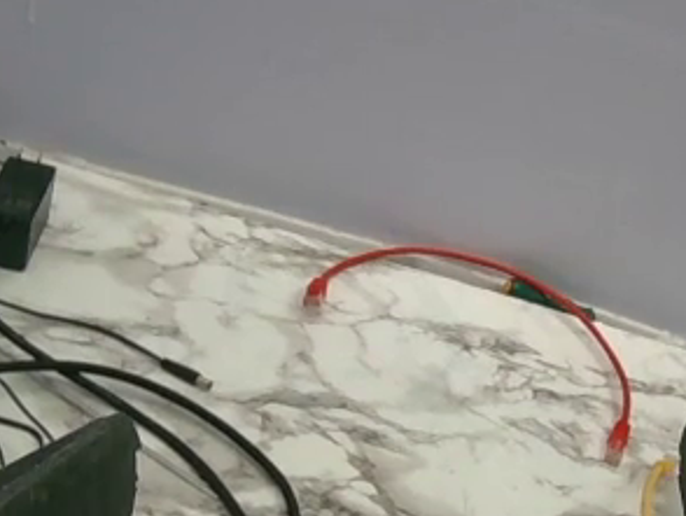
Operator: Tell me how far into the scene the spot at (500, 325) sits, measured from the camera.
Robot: 29.4 in
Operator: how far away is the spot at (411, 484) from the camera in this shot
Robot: 22.5 in
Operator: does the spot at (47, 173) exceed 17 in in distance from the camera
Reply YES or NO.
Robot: YES
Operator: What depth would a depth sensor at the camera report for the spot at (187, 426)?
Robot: 22.2 in
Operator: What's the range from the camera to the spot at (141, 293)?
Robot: 25.8 in
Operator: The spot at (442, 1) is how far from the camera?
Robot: 27.5 in
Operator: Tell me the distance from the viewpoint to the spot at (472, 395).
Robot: 26.0 in
